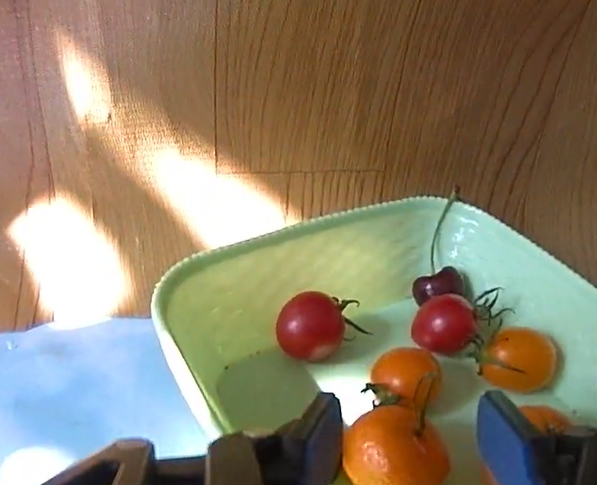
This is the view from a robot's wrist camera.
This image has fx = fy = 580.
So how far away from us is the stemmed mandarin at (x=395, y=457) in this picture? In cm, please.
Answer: 18.5 cm
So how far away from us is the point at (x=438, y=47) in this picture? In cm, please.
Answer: 26.4 cm
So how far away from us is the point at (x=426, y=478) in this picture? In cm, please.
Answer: 18.3 cm
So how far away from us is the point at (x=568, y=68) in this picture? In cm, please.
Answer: 27.8 cm
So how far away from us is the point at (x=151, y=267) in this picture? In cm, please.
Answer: 30.8 cm
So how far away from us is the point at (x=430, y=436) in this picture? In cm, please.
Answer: 19.3 cm
